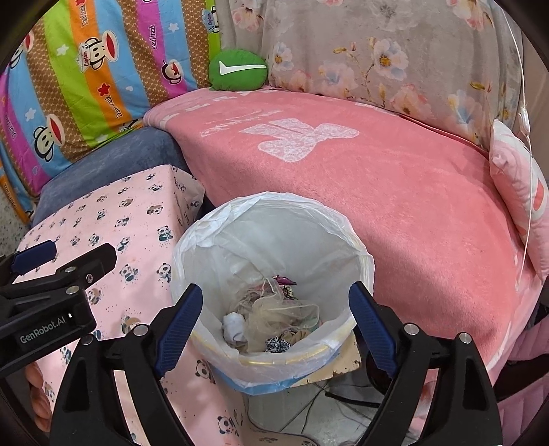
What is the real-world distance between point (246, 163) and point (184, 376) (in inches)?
14.59

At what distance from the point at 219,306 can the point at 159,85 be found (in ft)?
3.698

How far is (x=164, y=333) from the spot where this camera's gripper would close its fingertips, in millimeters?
76

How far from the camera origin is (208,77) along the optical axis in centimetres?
99.2

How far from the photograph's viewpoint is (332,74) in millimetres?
749

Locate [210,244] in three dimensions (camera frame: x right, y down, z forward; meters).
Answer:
(-0.092, 0.020, 0.291)

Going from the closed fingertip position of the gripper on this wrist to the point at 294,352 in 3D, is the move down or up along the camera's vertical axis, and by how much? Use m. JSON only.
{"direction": "down", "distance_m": 0.082}

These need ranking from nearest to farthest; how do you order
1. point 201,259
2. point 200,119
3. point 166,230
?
point 201,259, point 166,230, point 200,119

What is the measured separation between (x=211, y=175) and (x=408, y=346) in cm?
56.5

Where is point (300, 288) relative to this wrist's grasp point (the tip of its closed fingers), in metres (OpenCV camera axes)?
(0.049, 0.082, 0.298)

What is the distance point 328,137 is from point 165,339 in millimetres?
504

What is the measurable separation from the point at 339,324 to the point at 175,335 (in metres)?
0.181

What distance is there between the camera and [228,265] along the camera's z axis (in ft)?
1.172

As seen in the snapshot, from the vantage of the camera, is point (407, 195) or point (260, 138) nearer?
point (407, 195)

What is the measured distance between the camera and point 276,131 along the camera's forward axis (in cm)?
47.9

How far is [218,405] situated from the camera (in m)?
0.155

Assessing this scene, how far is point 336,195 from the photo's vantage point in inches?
12.00

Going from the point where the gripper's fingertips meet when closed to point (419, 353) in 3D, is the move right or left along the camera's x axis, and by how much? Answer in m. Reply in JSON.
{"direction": "right", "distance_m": 0.051}

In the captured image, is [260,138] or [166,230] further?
[260,138]

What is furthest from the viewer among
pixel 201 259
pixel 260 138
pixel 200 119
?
pixel 200 119

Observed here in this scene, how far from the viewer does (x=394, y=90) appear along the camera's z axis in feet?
1.986

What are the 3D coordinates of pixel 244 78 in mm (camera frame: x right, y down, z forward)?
(-177, -862, 966)

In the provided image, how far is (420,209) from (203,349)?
35.6 centimetres

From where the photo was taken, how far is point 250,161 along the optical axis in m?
0.397

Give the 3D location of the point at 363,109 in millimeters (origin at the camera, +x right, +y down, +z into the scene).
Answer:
(328, -454, 658)

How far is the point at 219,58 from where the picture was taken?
0.911 meters

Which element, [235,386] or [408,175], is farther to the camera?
[408,175]
